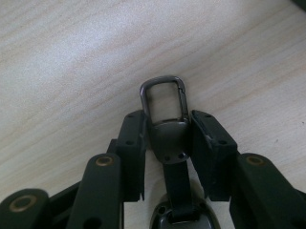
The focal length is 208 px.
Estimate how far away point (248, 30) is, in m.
0.096
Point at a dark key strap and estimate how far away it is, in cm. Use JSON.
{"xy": [170, 143], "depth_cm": 8.9}
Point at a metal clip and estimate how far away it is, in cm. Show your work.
Position in the image: (163, 97)
Endpoints: (160, 76), (173, 163)
Span in the image = sqrt((173 - 160)^2 + (163 - 76)^2) = 88 px
True span: about 4.1 cm
Depth = focal length * true span / span in the image = 208 * 4.1 / 88 = 9.7 cm
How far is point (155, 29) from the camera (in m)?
0.095
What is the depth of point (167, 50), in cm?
9.8
